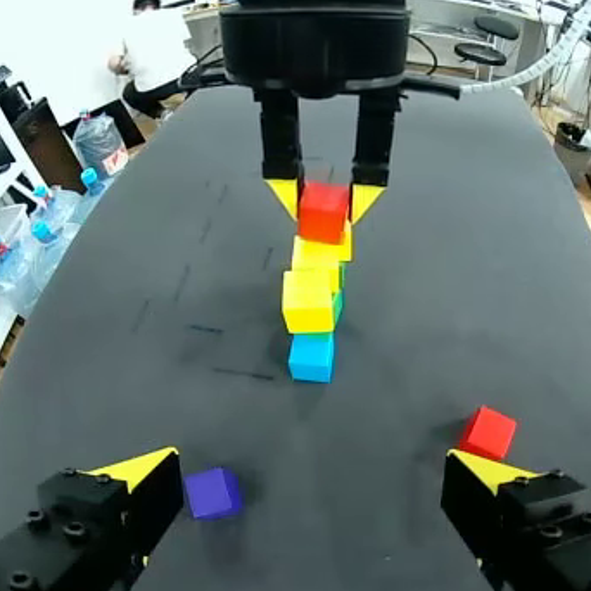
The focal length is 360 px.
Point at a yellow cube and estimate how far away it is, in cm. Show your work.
Position in the image: (306, 289)
Edges: (308, 270), (308, 332)
Size in pixels = 332 - 270 = 62 px
Physical size ≈ 4.0 cm
Distance = focal length × physical size / size in pixels = 360 × 4.0 / 62 = 23.2 cm
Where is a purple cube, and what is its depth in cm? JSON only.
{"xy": [211, 488], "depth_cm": 22.4}
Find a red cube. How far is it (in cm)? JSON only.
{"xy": [488, 436], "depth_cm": 22.3}
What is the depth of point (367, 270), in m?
0.341
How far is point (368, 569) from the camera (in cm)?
21.0
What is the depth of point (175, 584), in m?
0.210
